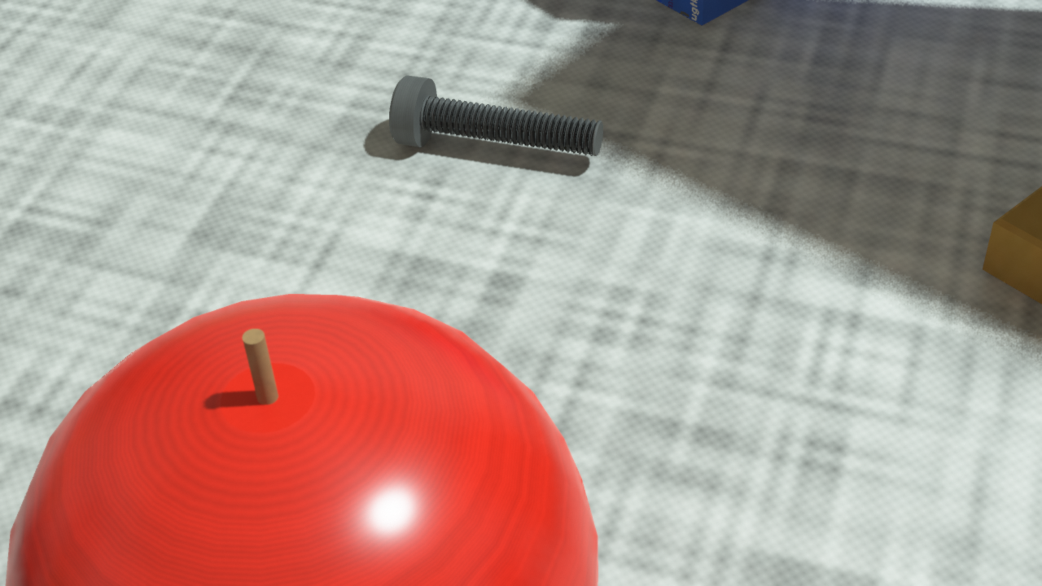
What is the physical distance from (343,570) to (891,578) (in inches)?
4.35

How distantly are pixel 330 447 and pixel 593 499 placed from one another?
0.299 ft

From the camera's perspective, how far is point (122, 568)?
0.536 ft

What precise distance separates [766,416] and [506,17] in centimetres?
14.2

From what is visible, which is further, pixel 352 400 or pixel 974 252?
pixel 974 252

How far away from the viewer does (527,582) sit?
0.564 ft

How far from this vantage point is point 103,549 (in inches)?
6.51

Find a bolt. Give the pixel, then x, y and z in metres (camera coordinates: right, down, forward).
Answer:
(483,121), at (-0.008, -0.037, 0.315)

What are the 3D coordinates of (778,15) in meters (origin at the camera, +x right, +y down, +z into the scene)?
(0.063, -0.068, 0.357)

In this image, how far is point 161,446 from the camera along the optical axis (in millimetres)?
170

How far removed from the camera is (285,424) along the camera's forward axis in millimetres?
169

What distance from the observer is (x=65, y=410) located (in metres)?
0.27

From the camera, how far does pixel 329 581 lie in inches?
6.32

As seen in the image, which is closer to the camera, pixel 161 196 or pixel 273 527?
pixel 273 527

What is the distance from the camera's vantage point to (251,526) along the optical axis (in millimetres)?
162

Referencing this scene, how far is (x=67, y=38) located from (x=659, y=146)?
0.15 m

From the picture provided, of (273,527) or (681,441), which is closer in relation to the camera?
(273,527)

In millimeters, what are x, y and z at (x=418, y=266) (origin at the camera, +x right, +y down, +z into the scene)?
(-21, -5, 296)
